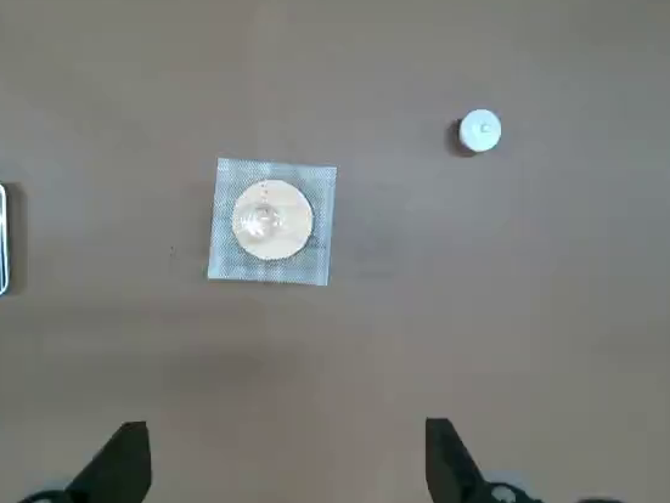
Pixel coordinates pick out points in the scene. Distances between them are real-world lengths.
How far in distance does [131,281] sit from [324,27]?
0.416 metres

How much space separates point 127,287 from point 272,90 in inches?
12.64

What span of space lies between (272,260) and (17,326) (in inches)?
14.98

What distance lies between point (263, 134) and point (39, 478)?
549mm

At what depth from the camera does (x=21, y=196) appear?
0.596m

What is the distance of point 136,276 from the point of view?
0.608 m

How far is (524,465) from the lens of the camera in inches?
25.28

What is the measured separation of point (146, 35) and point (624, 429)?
0.827 metres

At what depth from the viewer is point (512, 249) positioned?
63.3 cm

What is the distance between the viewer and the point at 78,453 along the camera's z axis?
24.01 inches

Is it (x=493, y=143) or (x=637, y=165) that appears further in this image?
(x=637, y=165)

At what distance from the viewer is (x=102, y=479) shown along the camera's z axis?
0.352ft

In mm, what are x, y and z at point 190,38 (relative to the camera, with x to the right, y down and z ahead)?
(-188, -277, 604)

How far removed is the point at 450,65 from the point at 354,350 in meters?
0.396

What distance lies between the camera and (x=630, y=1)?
632mm

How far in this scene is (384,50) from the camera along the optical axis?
61.7 cm

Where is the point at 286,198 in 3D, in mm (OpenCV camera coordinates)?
(-51, -55, 491)

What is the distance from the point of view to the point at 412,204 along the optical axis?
62.5 cm

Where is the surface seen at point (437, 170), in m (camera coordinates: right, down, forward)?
(0.134, -0.106, 0.625)
